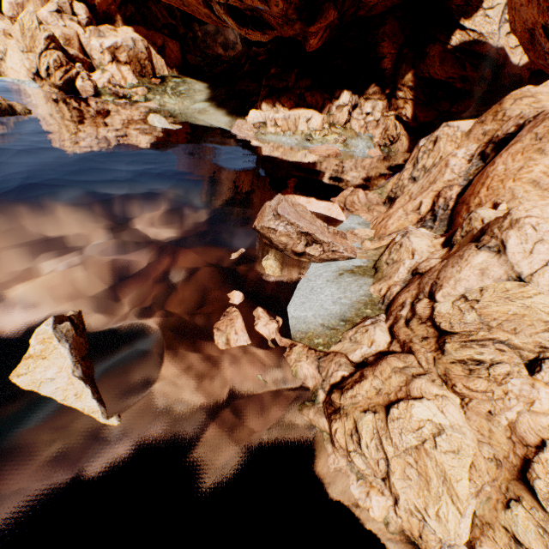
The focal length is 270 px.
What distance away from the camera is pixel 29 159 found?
18625 mm

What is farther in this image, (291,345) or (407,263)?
(407,263)

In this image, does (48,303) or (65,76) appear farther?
(65,76)

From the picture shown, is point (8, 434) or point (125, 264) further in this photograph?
point (125, 264)

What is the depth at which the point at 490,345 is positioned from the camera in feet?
20.1

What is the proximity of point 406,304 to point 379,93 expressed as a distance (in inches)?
1730

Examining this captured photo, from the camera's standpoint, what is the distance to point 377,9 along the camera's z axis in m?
36.6

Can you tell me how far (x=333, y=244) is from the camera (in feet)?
42.8

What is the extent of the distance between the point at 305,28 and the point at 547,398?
4111 centimetres

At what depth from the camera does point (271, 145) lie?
33688 millimetres

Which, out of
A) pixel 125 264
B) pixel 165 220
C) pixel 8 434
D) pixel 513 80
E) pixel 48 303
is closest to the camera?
pixel 8 434

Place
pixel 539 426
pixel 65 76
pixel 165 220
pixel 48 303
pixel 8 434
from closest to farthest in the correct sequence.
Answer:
1. pixel 539 426
2. pixel 8 434
3. pixel 48 303
4. pixel 165 220
5. pixel 65 76

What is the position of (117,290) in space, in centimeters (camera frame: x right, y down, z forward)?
(-587, 59, 1024)

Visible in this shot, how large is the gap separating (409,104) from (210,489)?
5125 cm

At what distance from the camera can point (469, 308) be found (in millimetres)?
6898

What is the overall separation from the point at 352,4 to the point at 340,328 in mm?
41195

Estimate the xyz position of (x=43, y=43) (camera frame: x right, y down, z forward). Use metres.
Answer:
(-30.03, -30.03, 35.66)

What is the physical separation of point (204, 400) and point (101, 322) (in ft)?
14.5

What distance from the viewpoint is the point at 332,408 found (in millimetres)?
6785

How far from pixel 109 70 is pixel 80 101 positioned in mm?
10541

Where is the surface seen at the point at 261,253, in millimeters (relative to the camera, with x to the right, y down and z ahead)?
(-671, -1061, 13852)

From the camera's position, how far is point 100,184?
17.3 metres

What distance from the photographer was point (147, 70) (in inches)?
1839
